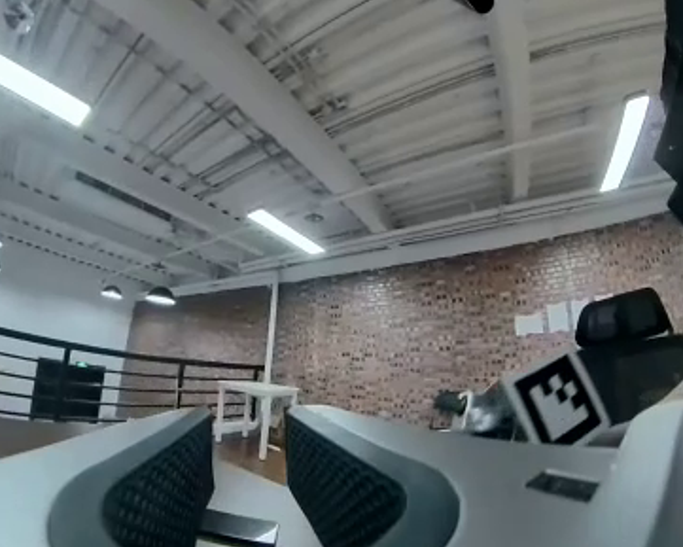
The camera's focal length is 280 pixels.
**Looking at this photo, is pixel (233, 265) or pixel (197, 156) farther from where the picture was taken?**
pixel (233, 265)

**Tell me how far it is between pixel (233, 265) and pixel (197, 156).**
about 2.86 m

**Checking: how far is pixel (383, 281) from my camera right now?**
about 4.11 m

**Please report the distance between the lens and pixel (297, 169).**
about 2.90 m

**Please estimate how far pixel (383, 281) lies from pixel (390, 247).**
about 0.49 m

**Tell me the distance from the viewpoint to pixel (106, 42).**
about 1.17 m

**How much farther than pixel (156, 207) is pixel (390, 247) from the camera?**
about 1.02 m

